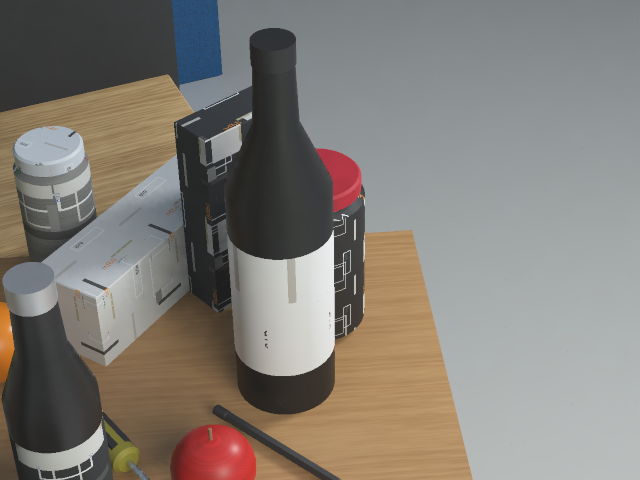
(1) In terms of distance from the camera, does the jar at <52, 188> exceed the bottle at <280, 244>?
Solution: yes
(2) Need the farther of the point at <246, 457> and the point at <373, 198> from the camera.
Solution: The point at <373, 198>, I'd say.
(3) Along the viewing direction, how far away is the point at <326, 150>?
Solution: That's 1041 millimetres.
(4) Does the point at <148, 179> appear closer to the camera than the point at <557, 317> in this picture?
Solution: yes
